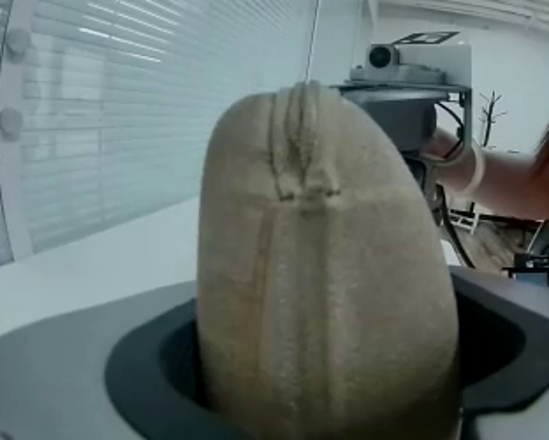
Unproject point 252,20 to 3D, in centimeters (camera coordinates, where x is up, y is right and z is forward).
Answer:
(60.2, -9.9, 68.2)

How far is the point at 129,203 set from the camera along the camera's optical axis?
0.553m

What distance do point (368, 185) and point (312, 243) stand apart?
0.022 metres

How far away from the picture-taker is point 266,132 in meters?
0.074

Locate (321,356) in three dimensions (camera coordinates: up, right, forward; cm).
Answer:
(-3.7, 1.1, 7.2)

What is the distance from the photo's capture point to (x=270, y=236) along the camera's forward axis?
2.89 inches

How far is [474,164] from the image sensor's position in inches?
9.31

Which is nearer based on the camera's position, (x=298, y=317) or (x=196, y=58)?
(x=298, y=317)

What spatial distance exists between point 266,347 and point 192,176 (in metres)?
0.684

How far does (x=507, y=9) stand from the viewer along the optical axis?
61.66 inches

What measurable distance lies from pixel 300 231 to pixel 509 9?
3676mm

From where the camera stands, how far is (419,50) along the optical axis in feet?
0.486

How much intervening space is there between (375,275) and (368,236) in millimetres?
11

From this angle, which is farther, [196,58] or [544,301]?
[196,58]

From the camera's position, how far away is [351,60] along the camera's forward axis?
6.176 feet

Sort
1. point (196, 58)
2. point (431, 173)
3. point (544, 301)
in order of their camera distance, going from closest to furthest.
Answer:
1. point (544, 301)
2. point (431, 173)
3. point (196, 58)

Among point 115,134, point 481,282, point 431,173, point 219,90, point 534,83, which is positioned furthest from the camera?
point 534,83

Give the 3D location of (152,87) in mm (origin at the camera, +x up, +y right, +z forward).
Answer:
(253, -262, 495)

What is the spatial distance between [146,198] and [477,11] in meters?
3.568

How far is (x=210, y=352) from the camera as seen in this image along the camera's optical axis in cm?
8.4

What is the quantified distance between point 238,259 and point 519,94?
3785 mm

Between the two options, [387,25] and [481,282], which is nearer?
[481,282]

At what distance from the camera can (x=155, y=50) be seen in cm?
46.1
